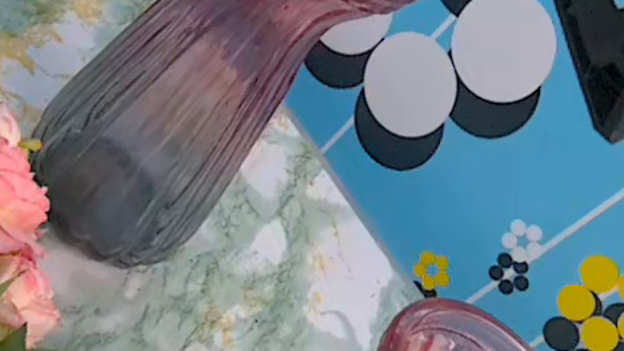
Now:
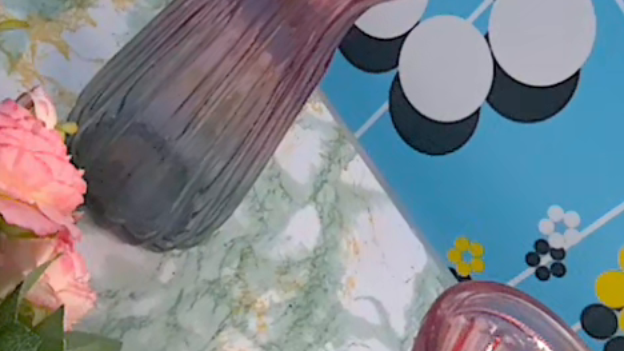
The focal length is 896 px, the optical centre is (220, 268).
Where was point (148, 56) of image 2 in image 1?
[114, 72]
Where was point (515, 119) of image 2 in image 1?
[478, 135]
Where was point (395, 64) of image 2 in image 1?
[360, 80]
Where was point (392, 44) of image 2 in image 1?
[357, 60]
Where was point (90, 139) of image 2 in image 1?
[54, 155]
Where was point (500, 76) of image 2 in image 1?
[463, 93]
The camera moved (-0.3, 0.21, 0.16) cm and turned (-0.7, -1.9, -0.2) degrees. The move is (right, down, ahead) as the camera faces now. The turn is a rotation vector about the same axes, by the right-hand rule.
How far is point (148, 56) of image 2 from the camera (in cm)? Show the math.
Same point in image 1: (114, 72)
Lens distortion: small, but non-square pixels can throw off triangulation
Depth by eye ≈ 45.0 cm
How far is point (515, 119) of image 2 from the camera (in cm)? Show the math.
Same point in image 1: (478, 135)
Lens distortion: small, but non-square pixels can throw off triangulation
Depth by eye ≈ 68.8 cm
